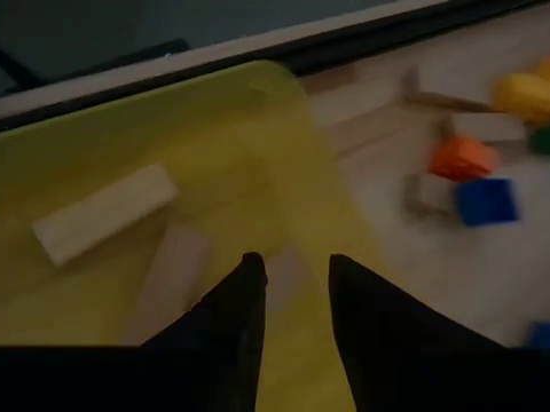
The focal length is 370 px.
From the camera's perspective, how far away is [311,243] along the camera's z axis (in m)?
0.244

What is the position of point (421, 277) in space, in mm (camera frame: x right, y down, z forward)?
(104, 51, 266)

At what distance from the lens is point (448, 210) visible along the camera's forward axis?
274mm

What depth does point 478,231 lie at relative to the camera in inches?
11.54

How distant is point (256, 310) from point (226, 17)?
24.6cm

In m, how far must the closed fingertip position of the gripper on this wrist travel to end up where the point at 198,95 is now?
0.125

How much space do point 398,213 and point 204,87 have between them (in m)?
0.166

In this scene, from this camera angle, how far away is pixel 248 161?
244 millimetres

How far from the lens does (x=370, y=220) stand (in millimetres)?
264

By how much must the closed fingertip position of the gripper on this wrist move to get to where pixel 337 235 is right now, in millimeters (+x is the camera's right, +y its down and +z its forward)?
(30, -3, 114)

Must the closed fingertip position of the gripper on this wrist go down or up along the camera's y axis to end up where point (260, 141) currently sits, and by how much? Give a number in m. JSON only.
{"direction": "up", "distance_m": 0.063}

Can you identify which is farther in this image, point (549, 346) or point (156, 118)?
point (549, 346)

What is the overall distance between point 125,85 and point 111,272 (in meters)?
0.109

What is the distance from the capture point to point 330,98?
10.96 inches

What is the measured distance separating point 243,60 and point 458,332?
22.5cm

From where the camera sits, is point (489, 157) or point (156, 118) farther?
point (489, 157)

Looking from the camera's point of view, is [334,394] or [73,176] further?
[334,394]

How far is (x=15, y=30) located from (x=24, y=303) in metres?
0.159

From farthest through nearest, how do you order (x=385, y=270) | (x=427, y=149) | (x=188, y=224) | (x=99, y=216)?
(x=427, y=149)
(x=385, y=270)
(x=188, y=224)
(x=99, y=216)

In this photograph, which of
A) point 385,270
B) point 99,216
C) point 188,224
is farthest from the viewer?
point 385,270

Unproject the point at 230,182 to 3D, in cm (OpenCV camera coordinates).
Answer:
(-2.8, -1.5, 23.7)

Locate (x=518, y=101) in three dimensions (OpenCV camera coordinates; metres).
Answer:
(0.199, -0.086, 0.306)

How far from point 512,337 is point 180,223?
10.17 inches

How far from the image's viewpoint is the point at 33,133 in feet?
0.509

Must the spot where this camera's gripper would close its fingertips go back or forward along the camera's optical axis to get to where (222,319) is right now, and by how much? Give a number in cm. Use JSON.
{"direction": "back", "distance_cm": 4.3}

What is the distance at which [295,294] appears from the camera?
0.232 m

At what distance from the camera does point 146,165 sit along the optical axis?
0.221m
